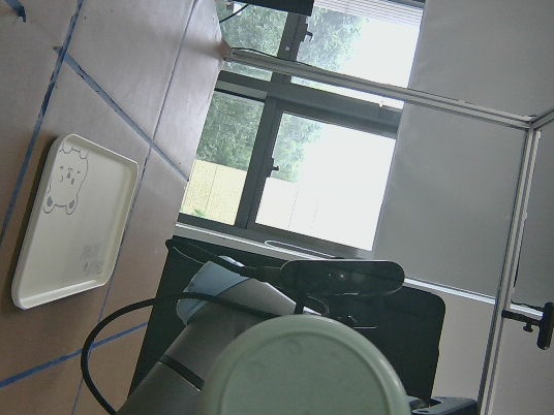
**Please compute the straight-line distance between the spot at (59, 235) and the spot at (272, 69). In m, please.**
0.899 metres

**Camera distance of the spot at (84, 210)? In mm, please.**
710 millimetres

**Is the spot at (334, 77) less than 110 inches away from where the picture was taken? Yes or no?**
yes

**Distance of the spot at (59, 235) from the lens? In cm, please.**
65.1 centimetres

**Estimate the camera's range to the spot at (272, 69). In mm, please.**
1384 millimetres

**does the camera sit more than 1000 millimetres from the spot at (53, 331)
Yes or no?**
no

